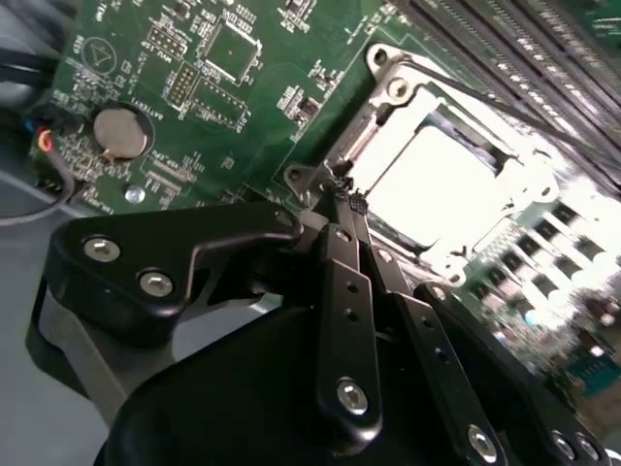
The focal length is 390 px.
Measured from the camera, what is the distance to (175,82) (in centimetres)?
14.4

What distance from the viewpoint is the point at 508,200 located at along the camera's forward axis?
0.164 metres

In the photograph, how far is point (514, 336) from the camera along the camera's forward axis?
20.7cm

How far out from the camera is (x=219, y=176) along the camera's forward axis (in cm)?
16.2

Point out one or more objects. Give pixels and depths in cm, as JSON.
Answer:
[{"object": "coin battery", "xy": [121, 131], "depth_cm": 14.7}, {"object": "thin locking lever", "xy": [485, 95], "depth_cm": 14.6}, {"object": "cpu cover", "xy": [361, 139], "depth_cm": 14.9}]

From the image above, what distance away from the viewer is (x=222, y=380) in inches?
2.53

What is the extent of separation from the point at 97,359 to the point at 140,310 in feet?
0.038

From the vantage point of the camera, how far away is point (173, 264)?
3.08 inches

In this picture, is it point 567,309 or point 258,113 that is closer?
point 258,113

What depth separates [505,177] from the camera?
0.157 m

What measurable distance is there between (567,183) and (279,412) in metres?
0.163

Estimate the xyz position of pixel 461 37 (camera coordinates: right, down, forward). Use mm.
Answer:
(54, -69, 135)

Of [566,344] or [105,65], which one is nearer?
[105,65]

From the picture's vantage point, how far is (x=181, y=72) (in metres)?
0.143

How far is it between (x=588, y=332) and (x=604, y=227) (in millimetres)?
64

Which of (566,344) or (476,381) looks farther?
(566,344)

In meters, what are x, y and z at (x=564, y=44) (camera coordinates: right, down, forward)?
(0.092, -0.067, 0.137)

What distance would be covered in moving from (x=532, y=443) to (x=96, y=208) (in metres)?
0.176
